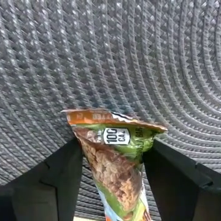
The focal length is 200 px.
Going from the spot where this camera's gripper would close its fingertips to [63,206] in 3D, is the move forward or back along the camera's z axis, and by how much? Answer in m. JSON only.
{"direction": "back", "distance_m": 0.045}

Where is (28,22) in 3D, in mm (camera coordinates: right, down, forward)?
(-32, -34, 75)

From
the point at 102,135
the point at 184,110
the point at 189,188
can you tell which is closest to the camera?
the point at 189,188

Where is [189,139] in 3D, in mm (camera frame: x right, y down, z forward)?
(50, 18, 129)

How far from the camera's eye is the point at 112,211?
10.2 cm

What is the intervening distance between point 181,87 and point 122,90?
1.26 inches

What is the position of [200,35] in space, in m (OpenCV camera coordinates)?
(0.042, -0.035, 0.095)

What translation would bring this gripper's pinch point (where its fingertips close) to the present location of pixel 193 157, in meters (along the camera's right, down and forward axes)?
(0.053, 0.012, 0.029)

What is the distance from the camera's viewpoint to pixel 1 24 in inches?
2.86

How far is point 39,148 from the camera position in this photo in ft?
0.344

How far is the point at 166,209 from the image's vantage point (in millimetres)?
78

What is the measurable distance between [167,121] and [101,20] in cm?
6.7

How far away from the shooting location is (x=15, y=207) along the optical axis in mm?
33

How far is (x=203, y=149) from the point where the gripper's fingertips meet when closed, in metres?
0.067

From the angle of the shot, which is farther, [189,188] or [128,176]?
[128,176]

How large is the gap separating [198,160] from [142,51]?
0.092 meters

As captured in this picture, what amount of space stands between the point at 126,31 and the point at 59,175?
6.4 centimetres

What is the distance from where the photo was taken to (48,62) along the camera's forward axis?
0.276 ft

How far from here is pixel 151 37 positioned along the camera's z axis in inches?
3.53

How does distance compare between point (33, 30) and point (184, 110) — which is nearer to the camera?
point (33, 30)

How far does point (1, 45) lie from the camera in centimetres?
7.6

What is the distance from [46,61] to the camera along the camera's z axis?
83mm

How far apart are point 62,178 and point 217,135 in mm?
111

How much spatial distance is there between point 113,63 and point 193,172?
0.180ft

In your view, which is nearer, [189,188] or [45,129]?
[189,188]

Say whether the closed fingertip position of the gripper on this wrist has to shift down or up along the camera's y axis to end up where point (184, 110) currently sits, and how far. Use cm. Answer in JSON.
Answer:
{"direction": "up", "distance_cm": 2.0}

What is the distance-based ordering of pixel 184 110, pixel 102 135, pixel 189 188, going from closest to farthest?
pixel 189 188 → pixel 102 135 → pixel 184 110
